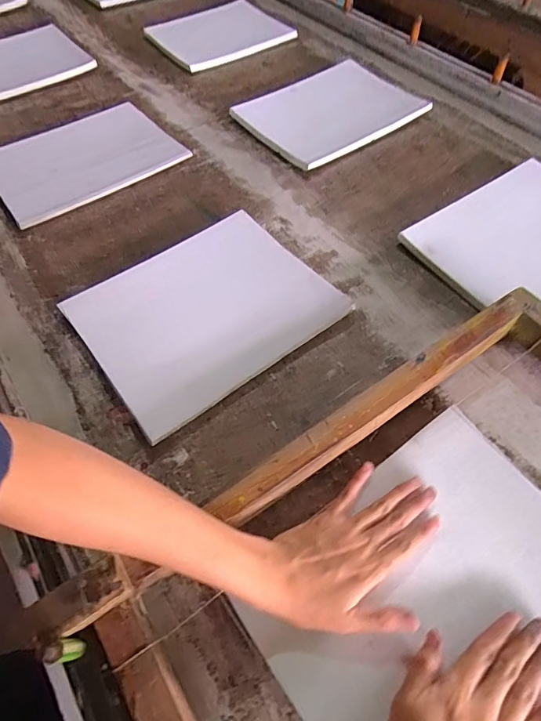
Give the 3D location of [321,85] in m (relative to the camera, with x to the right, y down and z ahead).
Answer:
(0.091, -0.494, 0.792)

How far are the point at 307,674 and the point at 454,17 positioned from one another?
1.464 meters

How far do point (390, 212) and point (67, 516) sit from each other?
554 mm

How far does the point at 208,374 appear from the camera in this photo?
0.478m

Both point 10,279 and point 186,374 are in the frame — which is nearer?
point 186,374

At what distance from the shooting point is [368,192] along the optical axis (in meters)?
0.653

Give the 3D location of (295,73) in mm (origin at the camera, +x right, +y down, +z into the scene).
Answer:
(47, -542, 834)

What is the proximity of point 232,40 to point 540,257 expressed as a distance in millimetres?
790

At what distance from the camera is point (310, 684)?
329mm

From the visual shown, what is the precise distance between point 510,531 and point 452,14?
1.328 m

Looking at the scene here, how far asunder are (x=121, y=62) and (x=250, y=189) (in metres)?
0.511

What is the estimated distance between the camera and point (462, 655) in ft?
1.053

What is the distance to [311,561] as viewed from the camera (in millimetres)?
342

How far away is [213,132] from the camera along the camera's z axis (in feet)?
2.479

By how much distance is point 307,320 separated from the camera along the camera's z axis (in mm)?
503

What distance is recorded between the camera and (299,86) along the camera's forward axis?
79.1 centimetres

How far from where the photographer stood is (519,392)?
46.4 centimetres

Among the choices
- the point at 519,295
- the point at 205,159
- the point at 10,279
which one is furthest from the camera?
the point at 205,159

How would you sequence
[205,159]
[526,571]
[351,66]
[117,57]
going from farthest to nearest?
1. [117,57]
2. [351,66]
3. [205,159]
4. [526,571]

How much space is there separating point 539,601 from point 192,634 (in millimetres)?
275

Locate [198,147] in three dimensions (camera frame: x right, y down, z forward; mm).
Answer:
(-118, -351, 729)

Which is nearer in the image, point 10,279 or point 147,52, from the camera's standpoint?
point 10,279

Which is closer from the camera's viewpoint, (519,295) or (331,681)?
(331,681)
